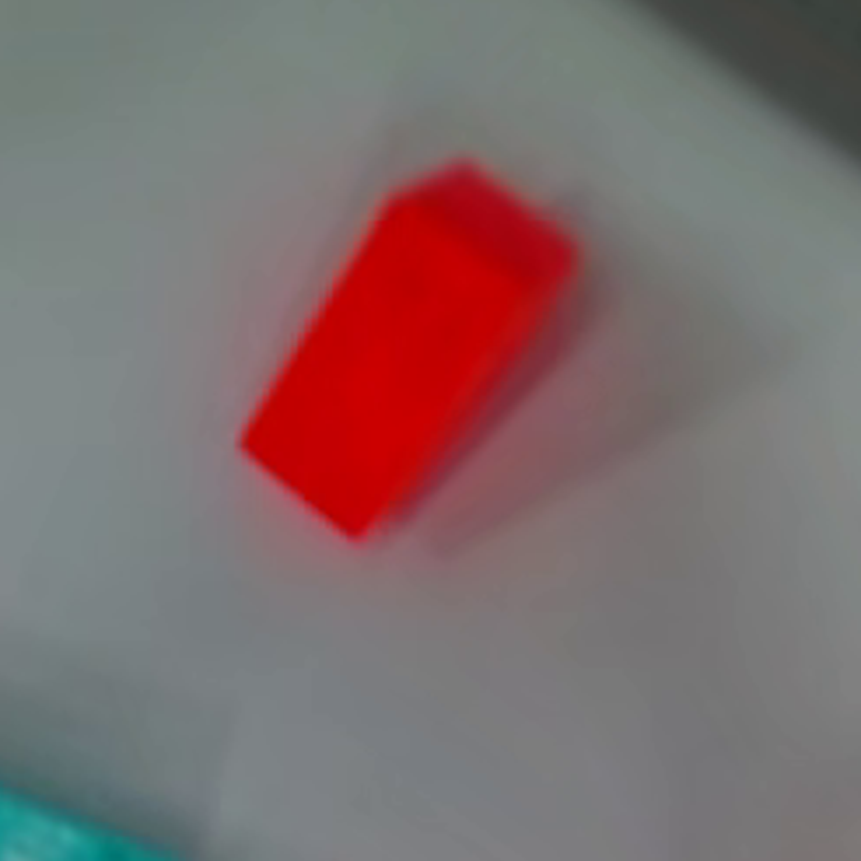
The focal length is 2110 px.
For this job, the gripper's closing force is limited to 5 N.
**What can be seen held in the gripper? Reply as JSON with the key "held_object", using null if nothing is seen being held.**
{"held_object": null}

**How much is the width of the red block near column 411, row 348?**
0.017 meters

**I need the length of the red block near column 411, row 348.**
0.036 meters

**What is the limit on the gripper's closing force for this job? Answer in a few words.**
5 N

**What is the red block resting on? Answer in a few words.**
A plain grey surface

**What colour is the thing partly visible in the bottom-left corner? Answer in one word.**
Teal

